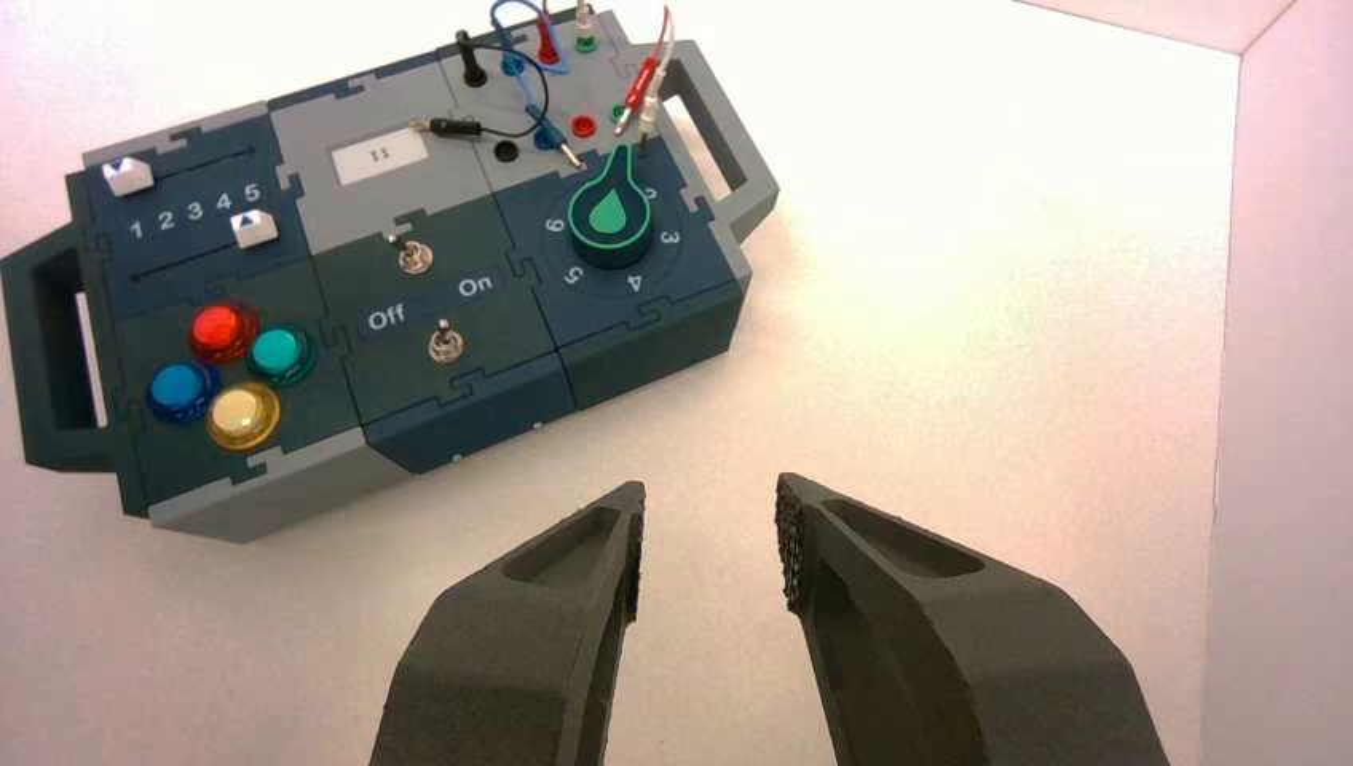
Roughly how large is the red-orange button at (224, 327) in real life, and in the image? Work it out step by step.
Actual size ≈ 2.9 cm
Opposite edges: (224, 304), (224, 361)
Size in the image = 361 − 304 = 57 px
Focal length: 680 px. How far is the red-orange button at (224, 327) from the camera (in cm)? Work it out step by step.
Depth = focal length × actual size / size in the image = 680 × 2.9 / 57 = 34.6 cm
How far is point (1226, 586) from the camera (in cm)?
38.8
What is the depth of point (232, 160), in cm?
37.5
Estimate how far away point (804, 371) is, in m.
0.436
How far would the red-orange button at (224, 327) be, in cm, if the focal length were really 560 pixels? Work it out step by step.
Depth = focal length × actual size / size in the image = 560 × 2.9 / 57 = 28.5 cm
